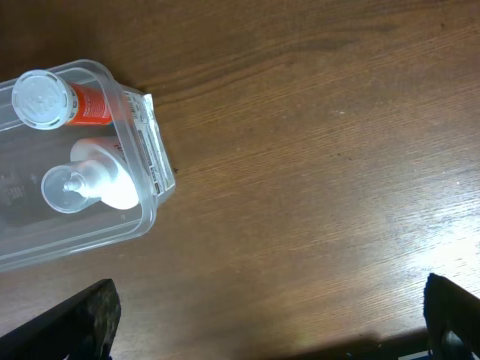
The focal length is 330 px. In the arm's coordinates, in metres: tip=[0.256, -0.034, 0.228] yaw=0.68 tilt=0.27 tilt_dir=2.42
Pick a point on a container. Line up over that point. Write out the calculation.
Container: at (7, 233)
Where the gripper would land: (271, 175)
Offset right in the image ≈ -0.295 m
Offset up in the image ≈ -0.070 m
Image right, in the arm's axes = (cos(yaw), sin(yaw)) = (cos(0.68), sin(0.68)) = (0.778, 0.629)
Image up, in the arm's axes = (-sin(yaw), cos(yaw)) = (-0.629, 0.778)
Move = offset right × image right + offset up × image up = -0.295 × (0.778, 0.629) + (-0.070) × (-0.629, 0.778) = (-0.185, -0.240) m
New position = tip + move = (0.256, -0.034) + (-0.185, -0.240) = (0.071, -0.274) m
Distance to move = √((-0.185)² + (-0.240)²) = 0.303 m
Already lined up (within 0.02 m)? 0.303 ≥ 0.02, so no
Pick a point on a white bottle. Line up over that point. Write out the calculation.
White bottle: at (89, 180)
Where the gripper would land: (271, 175)
Offset right in the image ≈ -0.114 m
Offset up in the image ≈ 0.015 m
Image right, in the arm's axes = (cos(yaw), sin(yaw)) = (cos(0.68), sin(0.68)) = (0.778, 0.629)
Image up, in the arm's axes = (-sin(yaw), cos(yaw)) = (-0.629, 0.778)
Move = offset right × image right + offset up × image up = -0.114 × (0.778, 0.629) + 0.015 × (-0.629, 0.778) = (-0.098, -0.060) m
New position = tip + move = (0.256, -0.034) + (-0.098, -0.060) = (0.158, -0.094) m
Distance to move = √((-0.098)² + (-0.060)²) = 0.115 m
Already lined up (within 0.02 m)? 0.115 ≥ 0.02, so no
